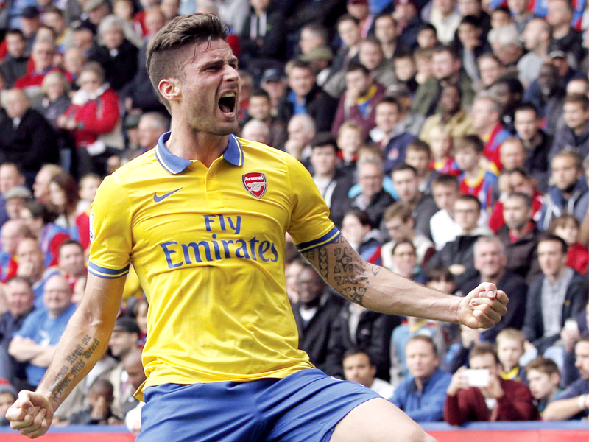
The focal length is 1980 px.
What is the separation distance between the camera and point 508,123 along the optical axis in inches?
768

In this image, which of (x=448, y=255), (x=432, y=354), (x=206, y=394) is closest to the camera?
(x=206, y=394)

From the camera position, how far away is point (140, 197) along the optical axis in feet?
24.6

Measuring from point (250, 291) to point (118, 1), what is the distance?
19.0m

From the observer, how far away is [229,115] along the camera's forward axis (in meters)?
7.63

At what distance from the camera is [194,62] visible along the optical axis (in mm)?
7680

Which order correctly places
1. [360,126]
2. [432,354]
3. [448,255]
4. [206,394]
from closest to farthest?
[206,394], [432,354], [448,255], [360,126]

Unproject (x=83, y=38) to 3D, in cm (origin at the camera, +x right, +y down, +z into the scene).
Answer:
(-273, -236, 2556)

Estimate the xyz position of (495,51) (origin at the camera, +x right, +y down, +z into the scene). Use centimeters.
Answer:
(213, -180, 2102)

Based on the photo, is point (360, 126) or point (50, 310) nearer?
point (50, 310)

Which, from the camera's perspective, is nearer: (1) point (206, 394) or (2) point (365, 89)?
(1) point (206, 394)

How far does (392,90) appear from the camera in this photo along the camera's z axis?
20.9 meters

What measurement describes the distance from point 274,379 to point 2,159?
16293 mm

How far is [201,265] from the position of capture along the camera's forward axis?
7.34 metres

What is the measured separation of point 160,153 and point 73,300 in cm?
1019

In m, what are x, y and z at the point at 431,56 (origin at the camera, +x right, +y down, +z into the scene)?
(1.46, -1.76, 21.12)

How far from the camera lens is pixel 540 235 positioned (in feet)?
52.1

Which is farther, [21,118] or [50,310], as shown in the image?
[21,118]

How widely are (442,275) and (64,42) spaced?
12545 mm

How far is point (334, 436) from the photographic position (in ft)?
23.0

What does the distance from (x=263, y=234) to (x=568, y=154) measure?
383 inches

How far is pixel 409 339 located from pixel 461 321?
6.87 metres

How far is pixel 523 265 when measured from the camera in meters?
16.2
